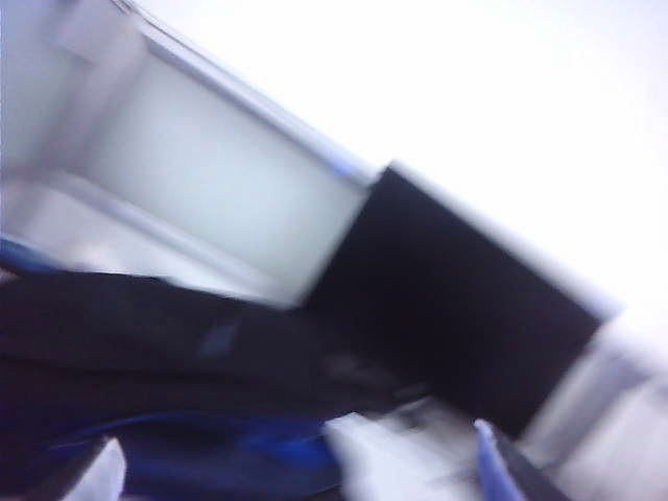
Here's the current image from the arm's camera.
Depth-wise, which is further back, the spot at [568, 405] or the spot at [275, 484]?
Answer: The spot at [568, 405]
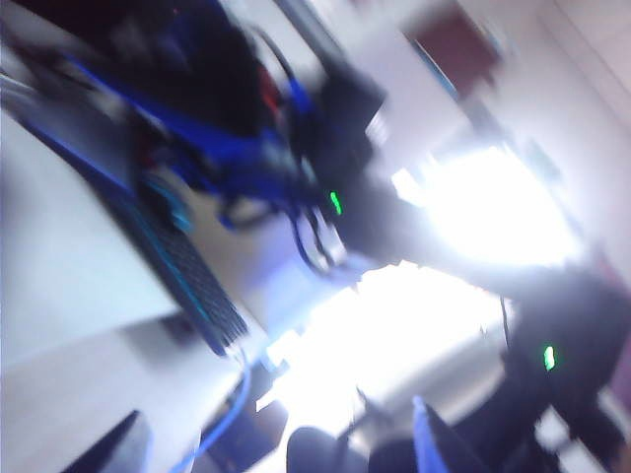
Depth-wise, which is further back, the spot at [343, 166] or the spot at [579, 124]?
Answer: The spot at [579, 124]
